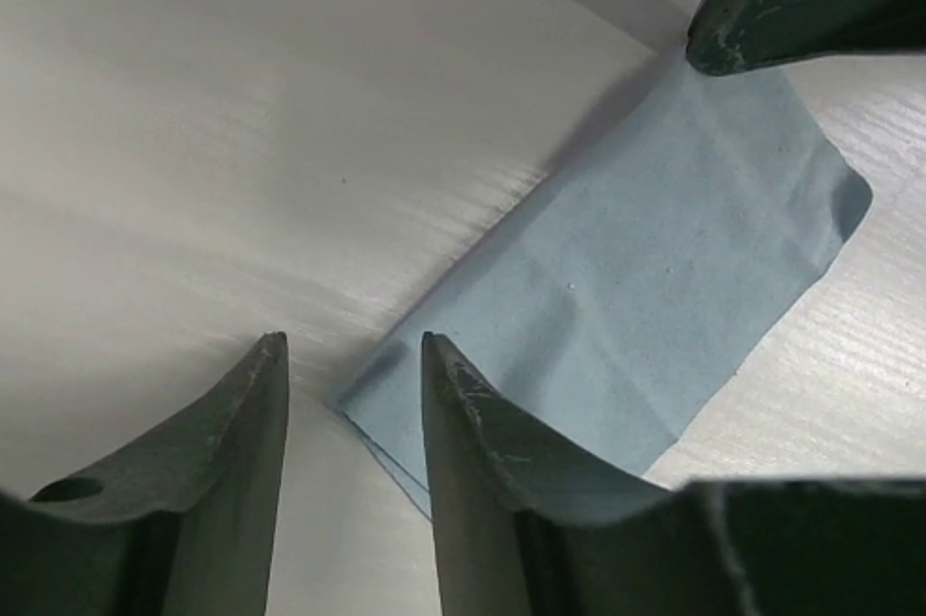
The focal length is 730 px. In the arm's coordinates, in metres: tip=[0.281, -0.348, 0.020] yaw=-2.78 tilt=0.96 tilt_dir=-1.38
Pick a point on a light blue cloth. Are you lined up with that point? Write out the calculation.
Light blue cloth: at (621, 294)
Going straight down, the gripper lands at: (337, 345)
Error right in the image ≈ 0.070 m
Error up in the image ≈ 0.011 m
Image right, in the arm's axes = (cos(yaw), sin(yaw)) = (cos(-2.78), sin(-2.78)) = (-0.935, -0.354)
Image up, in the arm's axes = (-sin(yaw), cos(yaw)) = (0.354, -0.935)
Move = error right × image right + error up × image up = 0.070 × (-0.935, -0.354) + 0.011 × (0.354, -0.935) = (-0.062, -0.035) m
New position = tip + move = (0.281, -0.348) + (-0.062, -0.035) = (0.219, -0.383) m
Distance to move = √((-0.062)² + (-0.035)²) = 0.071 m
Lined up (within 0.02 m)? 0.071 ≥ 0.02, so no
